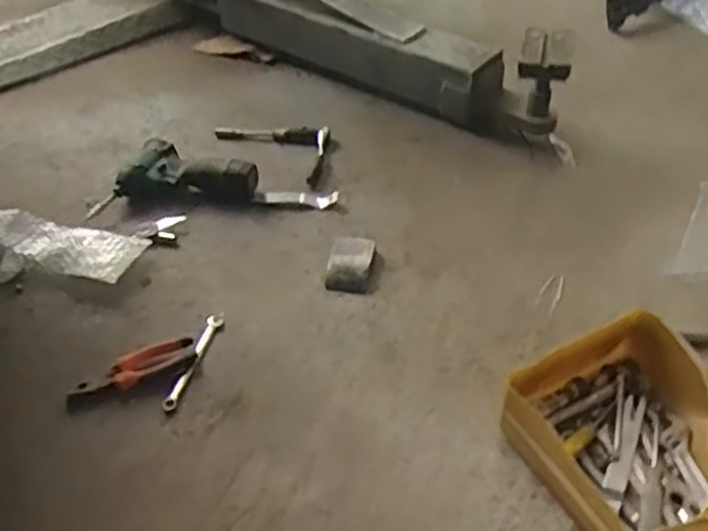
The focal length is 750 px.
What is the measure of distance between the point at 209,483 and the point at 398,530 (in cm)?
21.1

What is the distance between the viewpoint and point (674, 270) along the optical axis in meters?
1.049

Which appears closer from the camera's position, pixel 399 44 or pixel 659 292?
pixel 659 292

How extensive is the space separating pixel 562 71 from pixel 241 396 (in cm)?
69.6

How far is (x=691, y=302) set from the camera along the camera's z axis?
3.423 ft

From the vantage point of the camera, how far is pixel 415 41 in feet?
4.344

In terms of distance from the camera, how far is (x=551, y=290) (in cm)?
101.4

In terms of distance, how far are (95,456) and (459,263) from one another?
1.832 feet

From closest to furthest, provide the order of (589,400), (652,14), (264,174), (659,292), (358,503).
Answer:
1. (358,503)
2. (589,400)
3. (659,292)
4. (264,174)
5. (652,14)

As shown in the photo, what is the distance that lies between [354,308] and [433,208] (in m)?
0.251

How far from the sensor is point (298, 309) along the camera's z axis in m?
1.001

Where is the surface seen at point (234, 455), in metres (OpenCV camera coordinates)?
(-0.133, 0.212, 0.840)

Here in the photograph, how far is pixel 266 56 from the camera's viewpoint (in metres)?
1.525

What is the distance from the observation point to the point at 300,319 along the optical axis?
990 mm

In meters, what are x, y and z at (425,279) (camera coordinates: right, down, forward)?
(0.098, 0.019, 1.032)

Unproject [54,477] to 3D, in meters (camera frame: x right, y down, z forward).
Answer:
(-0.327, 0.232, 0.821)

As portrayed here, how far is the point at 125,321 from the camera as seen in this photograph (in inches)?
39.37

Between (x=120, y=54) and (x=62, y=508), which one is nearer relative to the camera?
(x=62, y=508)

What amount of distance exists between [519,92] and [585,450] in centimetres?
69.8

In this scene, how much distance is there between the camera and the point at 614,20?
1611mm

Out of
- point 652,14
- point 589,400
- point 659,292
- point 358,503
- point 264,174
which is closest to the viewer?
point 358,503

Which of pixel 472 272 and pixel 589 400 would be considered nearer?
pixel 589 400

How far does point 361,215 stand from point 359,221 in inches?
0.57
